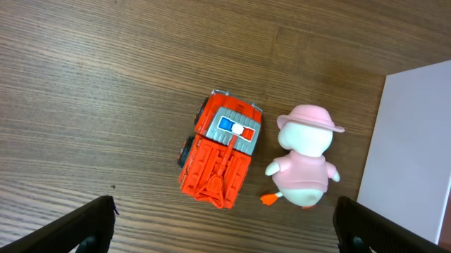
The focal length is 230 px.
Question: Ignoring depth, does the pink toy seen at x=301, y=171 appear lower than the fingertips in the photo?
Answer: no

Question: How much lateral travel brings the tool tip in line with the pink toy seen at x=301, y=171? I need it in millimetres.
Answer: 73 mm to the right

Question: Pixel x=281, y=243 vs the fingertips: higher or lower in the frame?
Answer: lower

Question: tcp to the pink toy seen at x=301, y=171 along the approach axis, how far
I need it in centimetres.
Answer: 10.9 cm

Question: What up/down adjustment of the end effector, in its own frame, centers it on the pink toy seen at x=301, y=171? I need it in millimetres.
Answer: 63 mm down

